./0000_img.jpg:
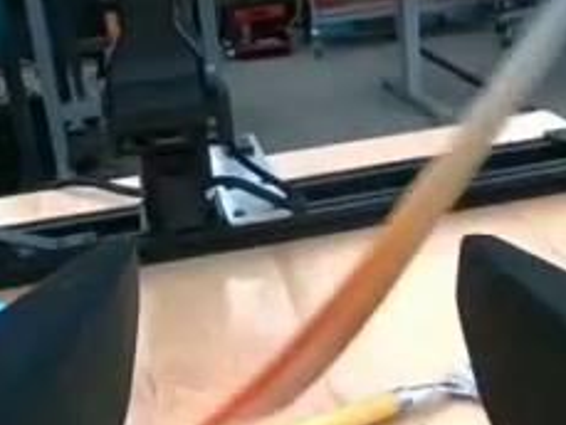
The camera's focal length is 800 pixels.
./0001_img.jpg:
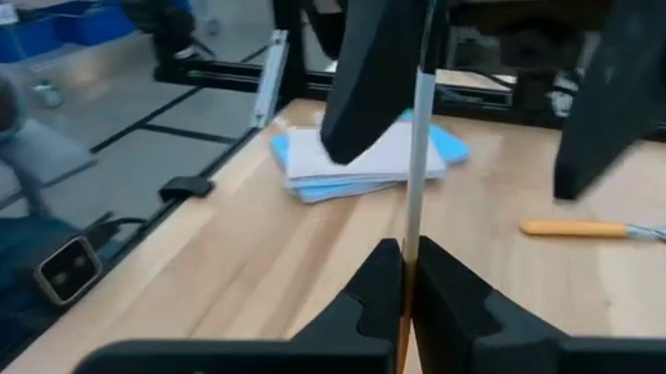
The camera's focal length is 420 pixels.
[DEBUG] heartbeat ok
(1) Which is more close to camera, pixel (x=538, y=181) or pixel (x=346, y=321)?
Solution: Pixel (x=346, y=321)
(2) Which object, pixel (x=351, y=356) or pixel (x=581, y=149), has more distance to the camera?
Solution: Pixel (x=581, y=149)
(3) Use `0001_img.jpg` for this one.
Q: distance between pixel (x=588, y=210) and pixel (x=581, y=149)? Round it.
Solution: About 0.4 metres
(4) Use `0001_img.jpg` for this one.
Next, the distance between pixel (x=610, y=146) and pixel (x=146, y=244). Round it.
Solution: About 0.4 metres
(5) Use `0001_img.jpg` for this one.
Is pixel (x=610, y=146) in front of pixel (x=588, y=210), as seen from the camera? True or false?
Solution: True
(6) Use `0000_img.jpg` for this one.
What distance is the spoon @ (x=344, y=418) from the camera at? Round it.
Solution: About 0.4 metres
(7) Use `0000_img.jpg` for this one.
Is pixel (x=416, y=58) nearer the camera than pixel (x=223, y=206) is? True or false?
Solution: False
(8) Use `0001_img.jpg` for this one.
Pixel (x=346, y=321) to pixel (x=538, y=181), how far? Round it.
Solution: About 0.5 metres
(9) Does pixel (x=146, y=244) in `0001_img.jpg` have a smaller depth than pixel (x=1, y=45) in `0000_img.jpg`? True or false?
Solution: True
